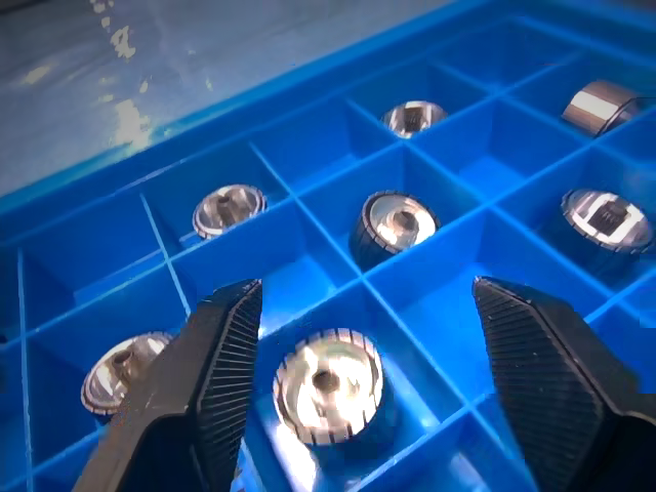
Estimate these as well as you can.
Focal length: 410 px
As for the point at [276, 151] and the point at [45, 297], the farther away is the point at [276, 151].
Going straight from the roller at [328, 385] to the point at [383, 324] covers 3cm.
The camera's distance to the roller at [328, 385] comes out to 13cm.
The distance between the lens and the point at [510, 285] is 9cm.
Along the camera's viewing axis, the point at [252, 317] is 9cm out.
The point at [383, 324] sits 14cm from the camera.
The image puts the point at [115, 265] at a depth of 19cm.
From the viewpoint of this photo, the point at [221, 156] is 19cm away.
